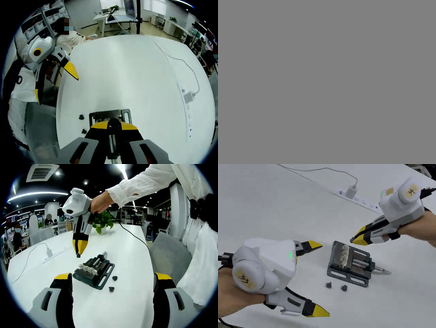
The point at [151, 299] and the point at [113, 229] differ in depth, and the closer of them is the point at [151, 299].
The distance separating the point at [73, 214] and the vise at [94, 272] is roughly 20.4 centimetres.
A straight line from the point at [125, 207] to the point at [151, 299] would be 668.5 centimetres long.
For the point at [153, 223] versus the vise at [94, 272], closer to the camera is the vise at [94, 272].
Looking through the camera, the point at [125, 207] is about 582.4 centimetres away.
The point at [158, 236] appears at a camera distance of 43.5 centimetres.
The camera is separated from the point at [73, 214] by 19.1 centimetres.
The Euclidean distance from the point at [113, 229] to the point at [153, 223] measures 208.8 centimetres.
